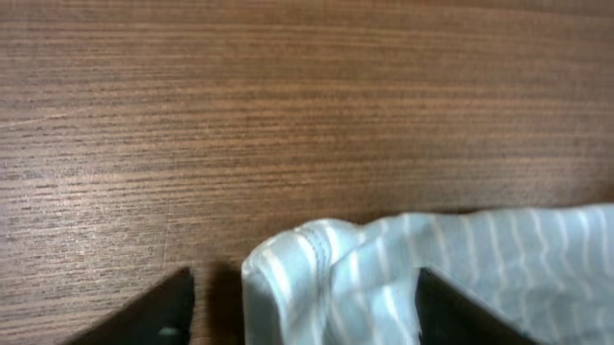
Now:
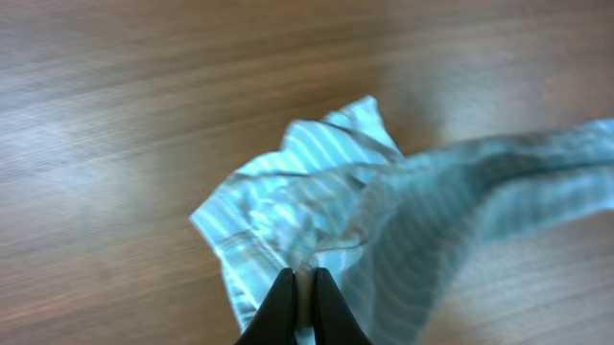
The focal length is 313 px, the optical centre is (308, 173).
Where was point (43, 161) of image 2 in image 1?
out of view
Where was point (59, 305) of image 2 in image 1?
out of view
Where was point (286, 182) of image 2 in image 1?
out of view
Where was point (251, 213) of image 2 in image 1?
out of view
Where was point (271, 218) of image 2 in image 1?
out of view
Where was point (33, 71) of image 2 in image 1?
[21, 311]
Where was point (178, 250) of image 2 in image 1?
out of view
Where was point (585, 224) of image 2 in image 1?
out of view
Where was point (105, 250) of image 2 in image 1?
out of view
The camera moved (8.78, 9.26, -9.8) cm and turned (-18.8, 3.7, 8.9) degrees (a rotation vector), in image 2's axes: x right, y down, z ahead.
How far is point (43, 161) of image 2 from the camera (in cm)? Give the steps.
In image 1: out of view, so can't triangulate
Depth by eye ≈ 21.1 cm
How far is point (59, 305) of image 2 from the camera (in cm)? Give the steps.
In image 1: out of view, so can't triangulate
Depth by eye ≈ 22.5 cm
